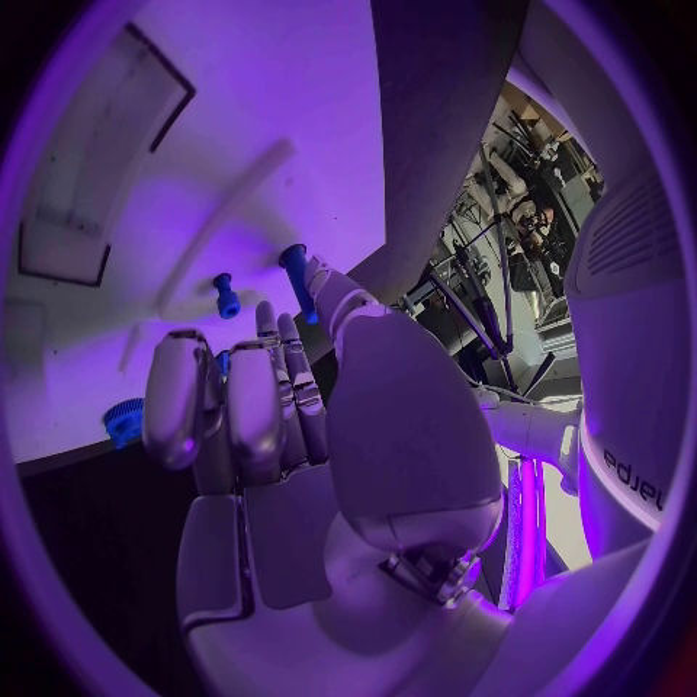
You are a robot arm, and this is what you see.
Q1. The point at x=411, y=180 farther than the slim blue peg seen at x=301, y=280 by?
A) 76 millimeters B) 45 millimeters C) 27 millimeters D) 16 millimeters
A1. C

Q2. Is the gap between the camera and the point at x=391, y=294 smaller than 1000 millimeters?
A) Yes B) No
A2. A

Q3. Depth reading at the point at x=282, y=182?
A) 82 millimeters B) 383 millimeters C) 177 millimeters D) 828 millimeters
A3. A

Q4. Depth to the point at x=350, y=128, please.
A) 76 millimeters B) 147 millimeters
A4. A

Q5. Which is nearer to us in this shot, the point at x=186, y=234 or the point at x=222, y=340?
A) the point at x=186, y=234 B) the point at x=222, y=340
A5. A

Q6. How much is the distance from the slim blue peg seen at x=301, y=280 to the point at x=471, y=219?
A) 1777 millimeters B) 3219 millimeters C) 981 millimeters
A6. B

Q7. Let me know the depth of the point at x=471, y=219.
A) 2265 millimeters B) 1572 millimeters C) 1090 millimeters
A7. A

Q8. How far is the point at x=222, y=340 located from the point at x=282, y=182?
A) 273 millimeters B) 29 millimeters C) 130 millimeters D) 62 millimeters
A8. C

